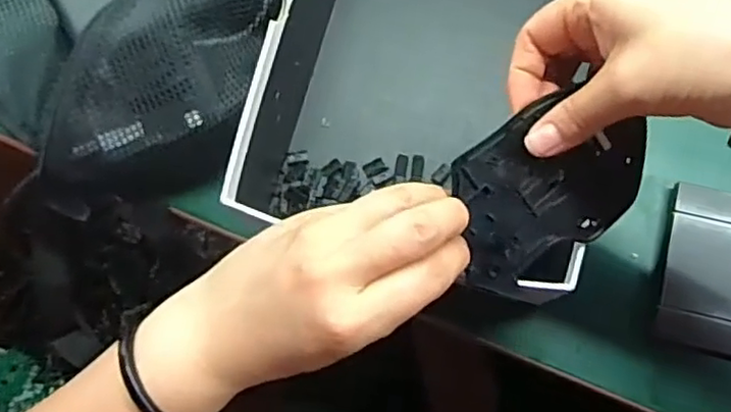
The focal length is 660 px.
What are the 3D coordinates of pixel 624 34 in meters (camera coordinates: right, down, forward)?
(0.108, -0.071, 0.267)

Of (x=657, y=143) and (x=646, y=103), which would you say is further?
(x=657, y=143)

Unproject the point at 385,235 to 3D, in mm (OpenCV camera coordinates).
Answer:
(8, 11, 258)

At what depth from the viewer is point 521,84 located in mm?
311

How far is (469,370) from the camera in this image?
2.176 ft

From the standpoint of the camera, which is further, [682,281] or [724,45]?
[682,281]

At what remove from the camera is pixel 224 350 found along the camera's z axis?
0.288 m

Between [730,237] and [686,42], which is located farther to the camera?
[730,237]

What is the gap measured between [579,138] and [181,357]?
0.662ft

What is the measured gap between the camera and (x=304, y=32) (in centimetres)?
42.2

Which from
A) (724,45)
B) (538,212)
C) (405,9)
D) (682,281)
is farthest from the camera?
(405,9)

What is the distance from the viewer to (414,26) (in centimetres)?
47.8

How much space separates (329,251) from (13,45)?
318mm

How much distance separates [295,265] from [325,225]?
21 mm

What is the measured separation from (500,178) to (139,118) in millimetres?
227

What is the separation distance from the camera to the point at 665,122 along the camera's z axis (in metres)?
0.412

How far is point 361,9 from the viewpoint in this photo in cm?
47.3

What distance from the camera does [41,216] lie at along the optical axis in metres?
0.479

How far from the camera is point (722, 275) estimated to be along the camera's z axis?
39.6 cm

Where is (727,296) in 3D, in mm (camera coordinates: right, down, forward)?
(224, 56, 395)

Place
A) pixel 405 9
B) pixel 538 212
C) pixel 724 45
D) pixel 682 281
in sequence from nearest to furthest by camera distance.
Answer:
1. pixel 724 45
2. pixel 538 212
3. pixel 682 281
4. pixel 405 9

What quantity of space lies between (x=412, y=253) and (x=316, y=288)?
0.130 ft

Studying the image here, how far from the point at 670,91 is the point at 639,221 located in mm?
179
